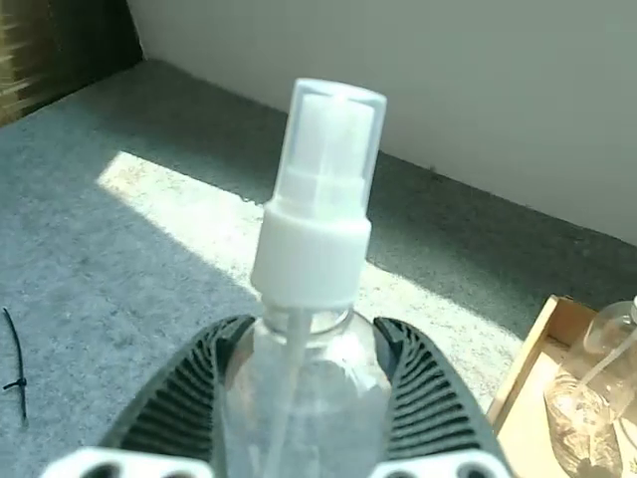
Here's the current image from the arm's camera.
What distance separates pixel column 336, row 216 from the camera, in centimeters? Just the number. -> 8.5
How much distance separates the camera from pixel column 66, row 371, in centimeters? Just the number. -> 32.3
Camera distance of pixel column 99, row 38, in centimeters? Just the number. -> 60.3
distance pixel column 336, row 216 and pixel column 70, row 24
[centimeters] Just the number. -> 64.7
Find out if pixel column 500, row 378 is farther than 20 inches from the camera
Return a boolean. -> false
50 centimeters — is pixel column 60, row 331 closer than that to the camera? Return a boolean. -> true
